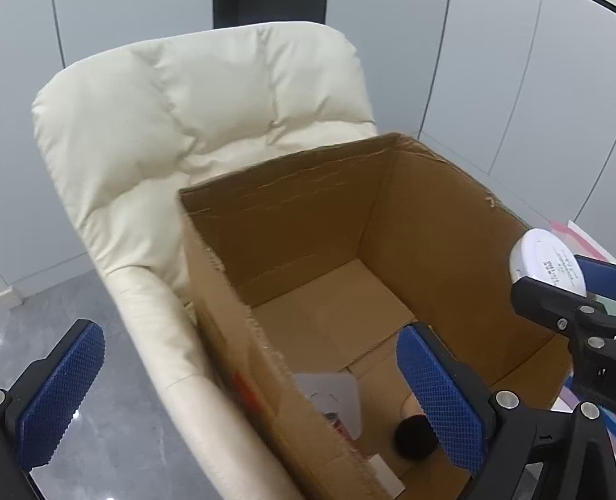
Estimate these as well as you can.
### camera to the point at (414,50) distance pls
1260 mm.

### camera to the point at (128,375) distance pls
755 mm.

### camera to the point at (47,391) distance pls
62 mm.

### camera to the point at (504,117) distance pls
1300 mm.

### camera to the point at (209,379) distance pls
283 mm.

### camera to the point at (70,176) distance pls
302 mm.

